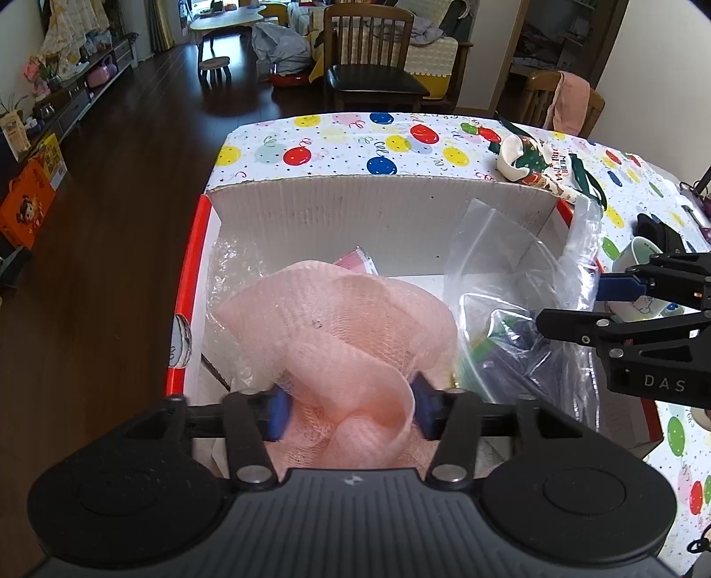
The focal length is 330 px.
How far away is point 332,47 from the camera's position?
130.8cm

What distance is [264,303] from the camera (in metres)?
0.128

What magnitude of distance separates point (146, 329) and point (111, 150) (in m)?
1.476

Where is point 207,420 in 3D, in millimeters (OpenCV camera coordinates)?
(-39, 34, 81)

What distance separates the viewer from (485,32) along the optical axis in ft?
4.627

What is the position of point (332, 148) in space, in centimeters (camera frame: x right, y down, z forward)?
(-2.5, -19.3, 40.3)

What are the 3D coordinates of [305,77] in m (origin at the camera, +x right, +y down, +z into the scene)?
(-0.314, -1.475, 1.878)

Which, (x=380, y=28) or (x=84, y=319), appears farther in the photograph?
(x=380, y=28)

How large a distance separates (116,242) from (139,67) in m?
3.030

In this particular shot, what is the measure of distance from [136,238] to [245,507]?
1491 mm

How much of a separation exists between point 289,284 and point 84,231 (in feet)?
5.546

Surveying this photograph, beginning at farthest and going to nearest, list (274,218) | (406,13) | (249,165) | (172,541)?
(406,13)
(249,165)
(274,218)
(172,541)

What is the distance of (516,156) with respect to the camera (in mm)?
384

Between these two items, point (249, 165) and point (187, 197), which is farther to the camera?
point (187, 197)

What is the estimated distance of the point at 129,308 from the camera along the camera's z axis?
1.017 metres

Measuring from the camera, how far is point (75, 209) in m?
1.283

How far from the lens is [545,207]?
23.6cm

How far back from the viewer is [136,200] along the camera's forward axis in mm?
1328

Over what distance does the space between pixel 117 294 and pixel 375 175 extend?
1234 millimetres

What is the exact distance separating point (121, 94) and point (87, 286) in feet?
7.847

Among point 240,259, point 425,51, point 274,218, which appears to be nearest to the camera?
point 274,218

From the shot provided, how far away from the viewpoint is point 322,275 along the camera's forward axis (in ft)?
0.424
